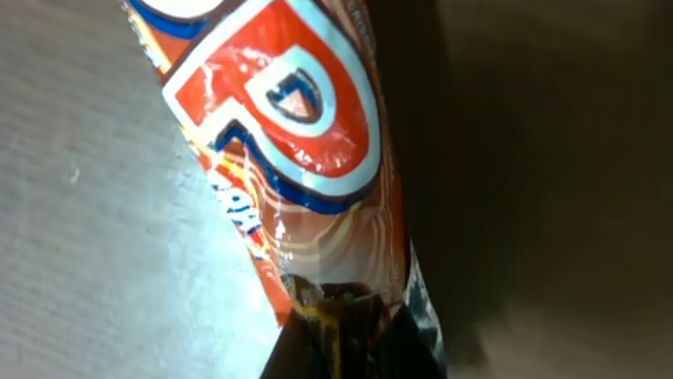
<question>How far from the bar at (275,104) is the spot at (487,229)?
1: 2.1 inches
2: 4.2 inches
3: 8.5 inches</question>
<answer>1: 2.1 inches</answer>
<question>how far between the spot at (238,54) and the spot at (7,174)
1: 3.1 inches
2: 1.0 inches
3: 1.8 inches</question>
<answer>1: 3.1 inches</answer>
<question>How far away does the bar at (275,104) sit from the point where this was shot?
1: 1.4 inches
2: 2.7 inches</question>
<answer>2: 2.7 inches</answer>
